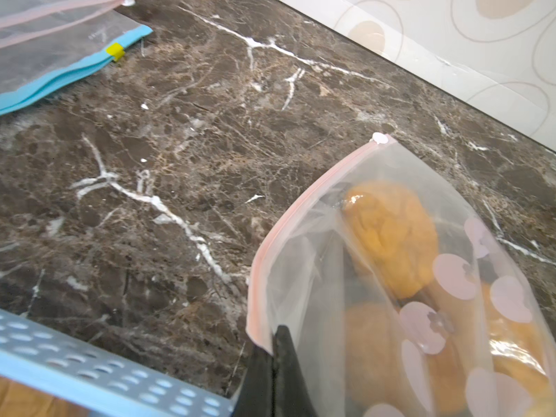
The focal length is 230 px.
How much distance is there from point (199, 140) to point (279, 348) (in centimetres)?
19.1

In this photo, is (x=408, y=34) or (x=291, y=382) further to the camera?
(x=408, y=34)

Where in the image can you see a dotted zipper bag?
[391, 288]

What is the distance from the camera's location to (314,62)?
0.294 meters

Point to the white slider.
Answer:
(379, 137)

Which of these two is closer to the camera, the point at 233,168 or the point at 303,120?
the point at 233,168

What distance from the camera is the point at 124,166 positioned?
7.73 inches

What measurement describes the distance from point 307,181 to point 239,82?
0.130 metres

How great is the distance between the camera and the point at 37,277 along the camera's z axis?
0.156m

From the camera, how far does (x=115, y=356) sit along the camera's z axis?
0.148m

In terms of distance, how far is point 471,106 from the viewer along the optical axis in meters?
0.334

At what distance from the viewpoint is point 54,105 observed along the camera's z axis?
204 millimetres

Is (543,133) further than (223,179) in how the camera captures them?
Yes

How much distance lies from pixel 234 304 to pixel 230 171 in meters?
0.107

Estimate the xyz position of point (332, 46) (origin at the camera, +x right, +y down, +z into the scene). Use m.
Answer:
(0.073, -0.202, 0.312)

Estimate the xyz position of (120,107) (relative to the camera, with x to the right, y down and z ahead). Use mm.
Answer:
(-149, -89, 216)

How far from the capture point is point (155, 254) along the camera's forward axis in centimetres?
17.7

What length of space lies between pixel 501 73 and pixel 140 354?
1.628 feet

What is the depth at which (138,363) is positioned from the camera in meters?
0.144
